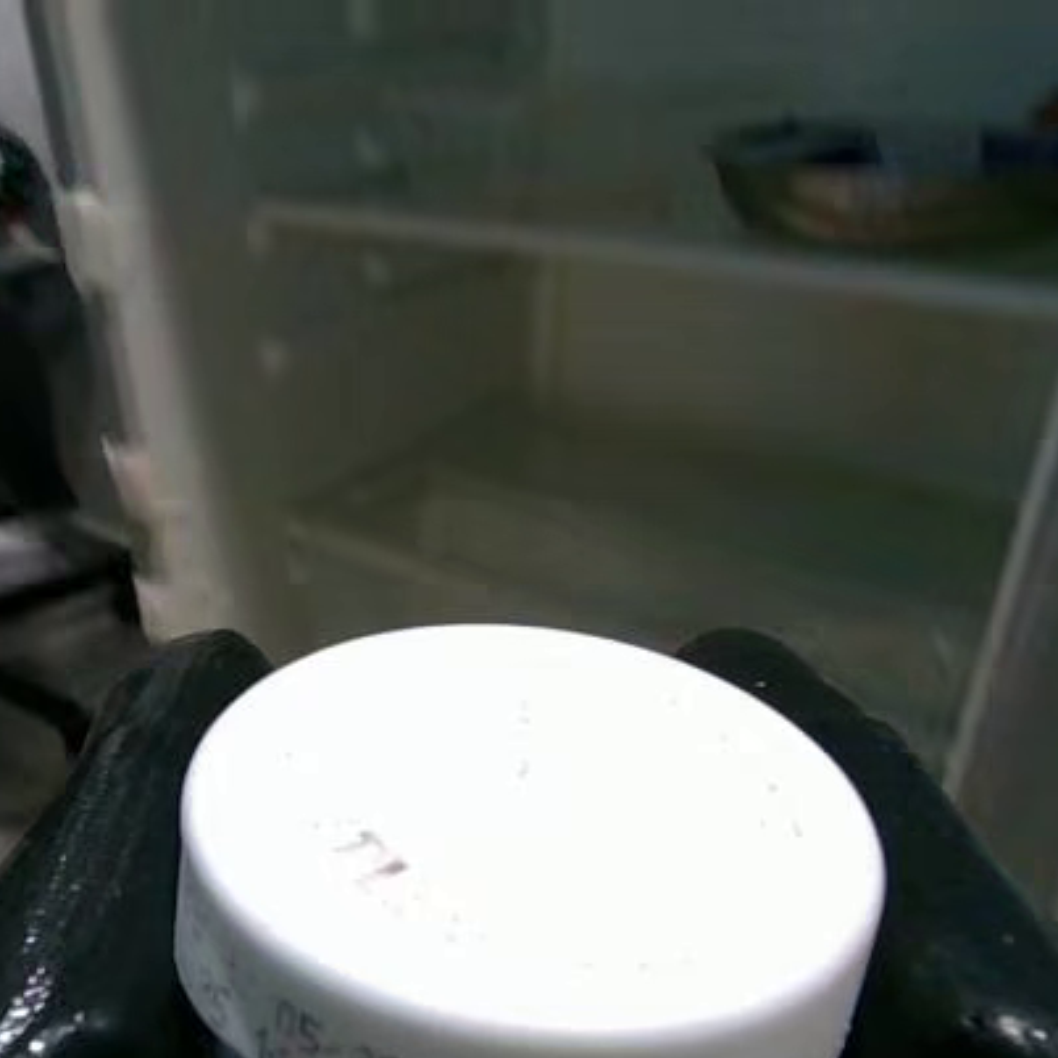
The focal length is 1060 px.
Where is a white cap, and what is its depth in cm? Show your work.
Pixel: (535, 901)
Edge pixels: (185, 834), (846, 1022)
Size in the image = sqrt((846 - 185)**2 + (1022 - 834)**2) = 687 px
Real size ~ 3.7 cm
Distance = focal length * real size / size in the image = 1060 * 3.7 / 687 = 5.7 cm
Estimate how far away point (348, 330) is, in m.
0.64
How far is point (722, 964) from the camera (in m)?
0.05
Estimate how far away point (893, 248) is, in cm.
37.5
